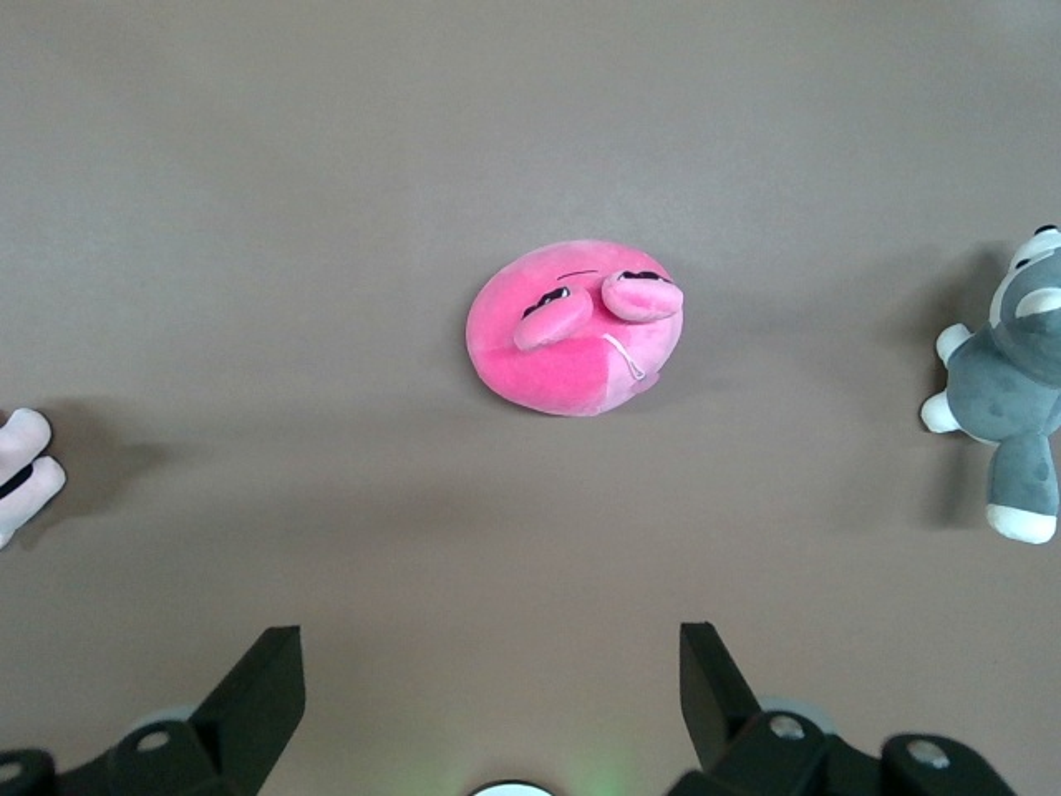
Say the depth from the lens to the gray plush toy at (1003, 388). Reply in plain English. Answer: It's about 57.1 centimeters away.
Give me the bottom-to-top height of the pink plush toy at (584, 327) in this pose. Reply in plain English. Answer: It stands 16.4 centimeters high.
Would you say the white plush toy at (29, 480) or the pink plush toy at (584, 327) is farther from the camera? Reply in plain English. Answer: The white plush toy is the farther one.
